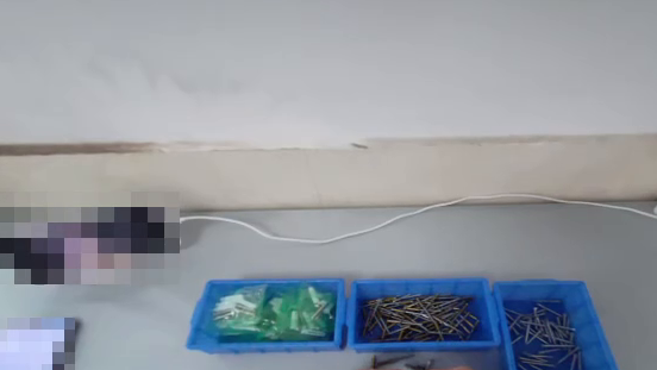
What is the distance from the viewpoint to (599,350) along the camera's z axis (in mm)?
271

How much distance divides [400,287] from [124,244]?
33.1cm

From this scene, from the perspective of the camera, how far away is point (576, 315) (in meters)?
0.32

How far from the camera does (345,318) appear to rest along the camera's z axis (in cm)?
33.9

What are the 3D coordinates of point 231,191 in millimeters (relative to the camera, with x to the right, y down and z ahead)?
(-123, 16, 534)

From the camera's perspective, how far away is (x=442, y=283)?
0.37 m

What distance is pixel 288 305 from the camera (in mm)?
367

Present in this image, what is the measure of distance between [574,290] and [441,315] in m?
0.15

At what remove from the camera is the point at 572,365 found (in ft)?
0.95

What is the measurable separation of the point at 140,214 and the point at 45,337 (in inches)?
8.29

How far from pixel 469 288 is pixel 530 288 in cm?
6.4

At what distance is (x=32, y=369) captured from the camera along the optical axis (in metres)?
0.42

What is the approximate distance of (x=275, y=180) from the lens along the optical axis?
0.51 meters

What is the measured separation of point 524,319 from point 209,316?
1.093ft

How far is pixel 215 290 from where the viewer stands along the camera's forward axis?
0.40m

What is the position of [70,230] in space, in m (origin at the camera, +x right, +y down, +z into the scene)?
(-0.278, 0.072, 0.464)

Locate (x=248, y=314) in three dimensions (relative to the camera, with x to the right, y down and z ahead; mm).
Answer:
(-82, 169, 363)

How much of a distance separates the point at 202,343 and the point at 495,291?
30.2 cm
